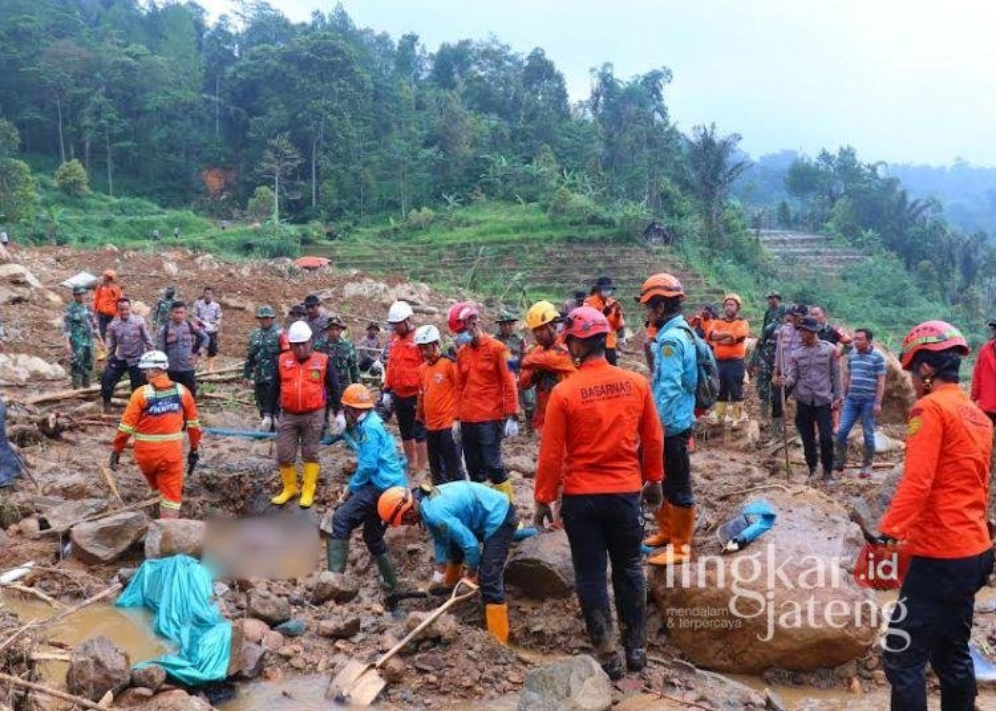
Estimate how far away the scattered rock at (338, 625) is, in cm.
477.7
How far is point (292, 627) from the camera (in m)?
4.79
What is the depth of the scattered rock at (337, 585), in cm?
530.9
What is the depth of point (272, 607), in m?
4.85
